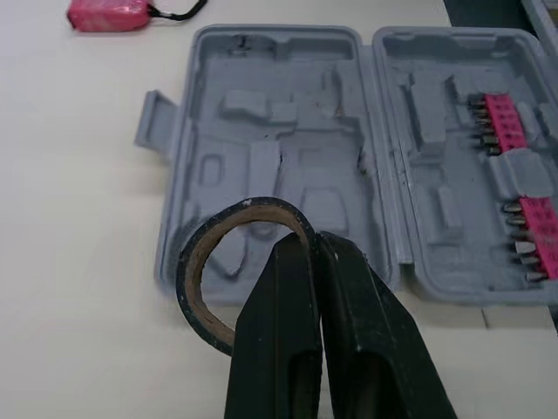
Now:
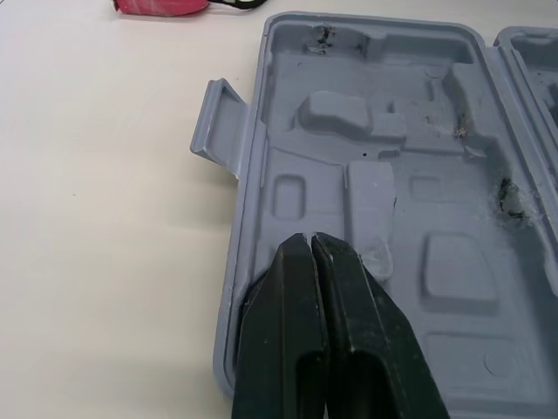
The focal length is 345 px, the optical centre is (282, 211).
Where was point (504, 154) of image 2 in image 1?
[362, 130]
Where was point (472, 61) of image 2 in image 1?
[352, 57]
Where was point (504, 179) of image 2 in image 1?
[360, 147]
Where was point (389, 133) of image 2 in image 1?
[283, 119]
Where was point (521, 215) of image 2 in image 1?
[365, 171]
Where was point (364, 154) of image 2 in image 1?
[266, 136]
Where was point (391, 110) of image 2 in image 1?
[291, 100]
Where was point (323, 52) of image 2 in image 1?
[244, 54]
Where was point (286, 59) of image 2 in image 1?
[214, 63]
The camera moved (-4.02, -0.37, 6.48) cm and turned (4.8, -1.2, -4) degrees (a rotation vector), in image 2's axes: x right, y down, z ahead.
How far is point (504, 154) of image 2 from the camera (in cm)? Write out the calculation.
Match in image 1: (362, 130)
Lens distortion: small
Without the rotation = (362, 130) rotated by (-4.8, 1.2, 4) degrees = (373, 166)
Parallax in x = 373 - 504 = -131 px
Pixels from centre = 373 - 282 = 91 px
Depth = (focal length × move right - pixels from centre × move ahead) / parallax = (345 × (-4.02) - 91 × 6.48) / (-131) = (-1386.9 - 589.68) / (-131) = -1976.58 / (-131) = 15.1 cm
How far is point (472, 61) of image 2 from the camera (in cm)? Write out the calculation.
Match in image 1: (352, 57)
Lens distortion: small
Without the rotation = (352, 57) rotated by (-4.8, 1.2, 4) degrees = (366, 95)
Parallax in x = 366 - 472 = -106 px
Pixels from centre = 366 - 282 = 84 px
Depth = (focal length × move right - pixels from centre × move ahead) / parallax = (345 × (-4.02) - 84 × 6.48) / (-106) = (-1386.9 - 544.32) / (-106) = -1931.22 / (-106) = 18.2 cm
